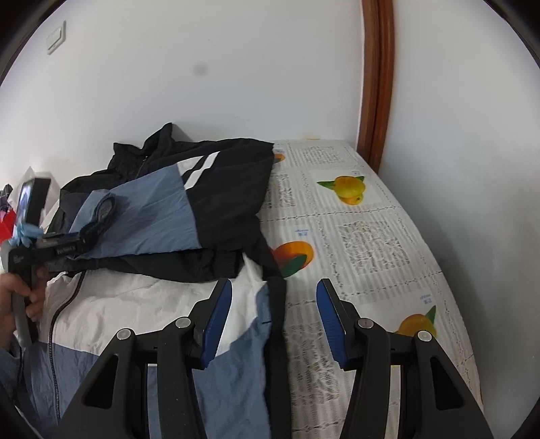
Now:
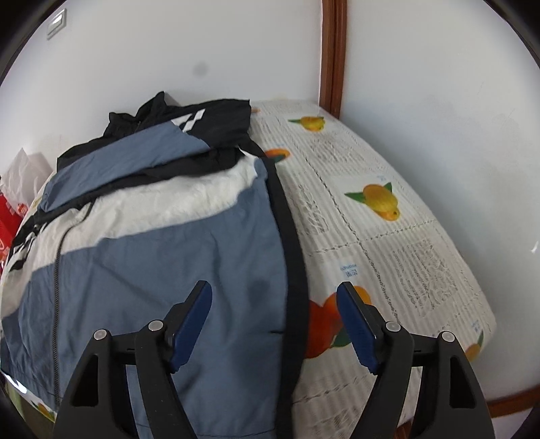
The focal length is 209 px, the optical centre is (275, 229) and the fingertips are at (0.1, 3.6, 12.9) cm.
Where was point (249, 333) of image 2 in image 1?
out of view
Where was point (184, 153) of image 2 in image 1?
[171, 249]
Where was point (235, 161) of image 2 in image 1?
[234, 271]
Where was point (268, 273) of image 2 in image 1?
out of view
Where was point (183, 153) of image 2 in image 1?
[170, 248]
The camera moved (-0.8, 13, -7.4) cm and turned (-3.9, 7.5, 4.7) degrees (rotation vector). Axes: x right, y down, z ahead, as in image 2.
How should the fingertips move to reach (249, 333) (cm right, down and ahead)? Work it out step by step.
Same point in image 1: out of view, so can't triangulate
Estimated depth ≈ 13.8 cm
Right of the camera ≈ -1.8 cm
Down from the camera ≈ 7.6 cm
From the fingertips = (right, down, depth) − fingertips = (-1.8, 7.6, 13.8) − (0.1, 3.6, 12.9) = (-1.9, 4.0, 0.9) cm
Would the fingertips close on that exact spot? no
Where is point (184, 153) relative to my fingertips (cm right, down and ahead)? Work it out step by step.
Same point in image 1: (171, 249)
Lens distortion: too large to triangulate
Estimated depth ≈ 27.4 cm
Right of the camera ≈ -13.4 cm
Down from the camera ≈ -11.2 cm
From the fingertips = (right, down, depth) − fingertips = (-13.4, -11.2, 27.4) − (0.1, 3.6, 12.9) = (-13.5, -14.8, 14.5) cm
Would the fingertips close on that exact spot? no
